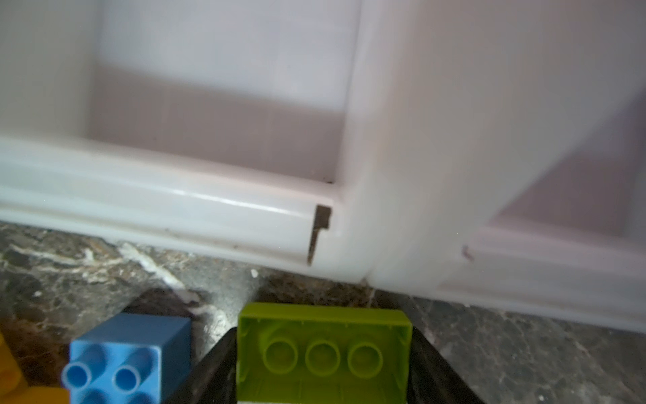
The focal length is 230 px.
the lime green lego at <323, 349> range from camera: 0.08 meters
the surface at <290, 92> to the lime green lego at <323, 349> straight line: 0.09 meters
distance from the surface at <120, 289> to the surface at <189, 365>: 0.04 meters
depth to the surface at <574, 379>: 0.10 meters
